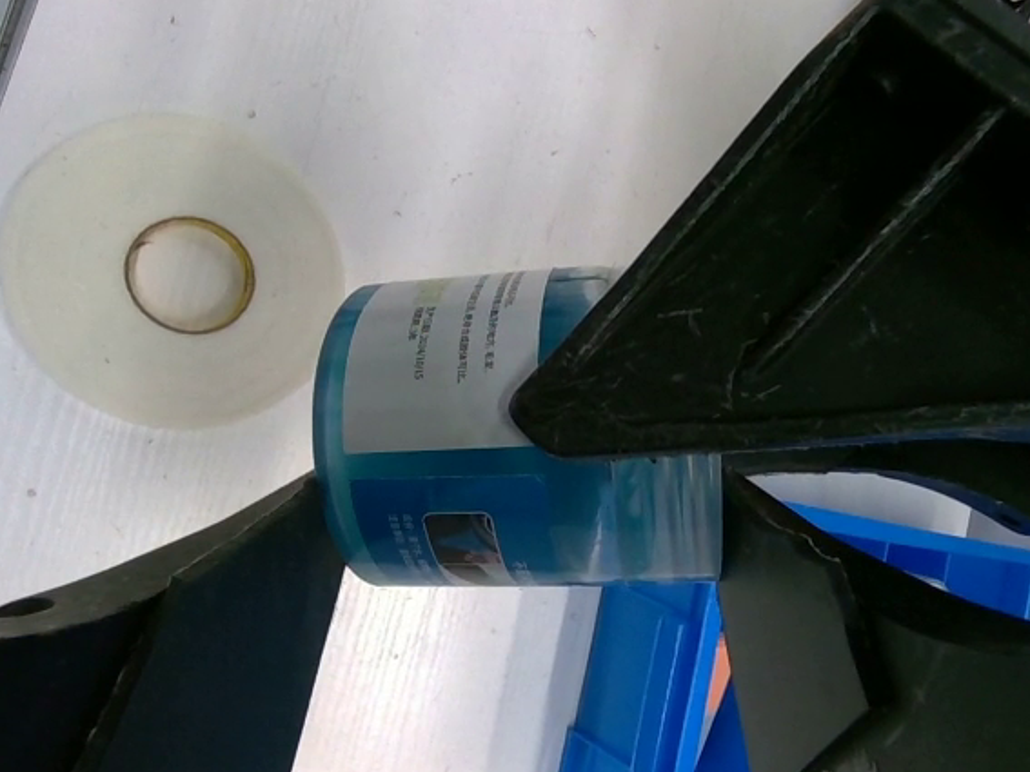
<question>Horizontally in the photo, is the path from the roll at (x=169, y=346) to the blue tray at (x=658, y=654) to the right or to the left?
[A] right
[B] left</question>
<answer>[A] right</answer>
<question>Is the 160 millimeters opening of the gripper wide enough for the roll?
[A] Yes
[B] No</question>
<answer>[A] Yes</answer>
<question>If the robot picked up the blue tray at (x=658, y=654) and set it down at the roll, would the object move farther from the camera or closer to the camera?
[A] closer
[B] farther</question>
<answer>[B] farther</answer>
<question>To bring the blue tray at (x=658, y=654) over to the roll, does the robot need to move it down or up in the image?
[A] up
[B] down</question>
<answer>[A] up</answer>
